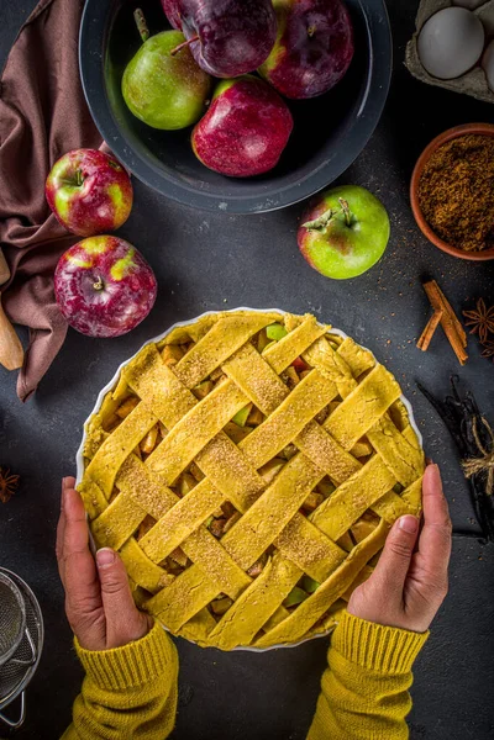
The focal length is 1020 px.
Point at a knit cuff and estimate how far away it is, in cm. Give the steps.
Pixel: (130, 661)
Edge pixels: (85, 671), (175, 650)
Size in pixels = √((175 − 85)² + (671 − 650)²) = 92 px
Actual size ≈ 7.5 cm
Depth = focal length × actual size ÷ size in pixels = 1020 × 7.5 ÷ 92 = 83.2 cm
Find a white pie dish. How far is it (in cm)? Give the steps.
Pixel: (162, 337)
Edge pixels: (150, 339), (330, 630)
Size in pixels = √((330 − 150)² + (630 − 339)²) = 342 px
Actual size ≈ 28.2 cm
Depth = focal length × actual size ÷ size in pixels = 1020 × 28.2 ÷ 342 = 84.1 cm
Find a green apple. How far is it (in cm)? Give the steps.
Pixel: (166, 83)
Edge pixels: (156, 35), (175, 128)
Size in pixels = √((175 − 156)² + (128 − 35)²) = 95 px
Actual size ≈ 6.9 cm
Depth = focal length × actual size ÷ size in pixels = 1020 × 6.9 ÷ 95 = 74.1 cm
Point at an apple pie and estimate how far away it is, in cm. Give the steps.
Pixel: (248, 476)
Edge pixels: (162, 622), (337, 333)
Size in pixels = √((337 − 162)² + (622 − 333)²) = 338 px
Actual size ≈ 27.2 cm
Depth = focal length × actual size ÷ size in pixels = 1020 × 27.2 ÷ 338 = 82.1 cm
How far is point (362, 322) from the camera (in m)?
0.917
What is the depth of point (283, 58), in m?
0.707
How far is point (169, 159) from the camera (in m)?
0.785
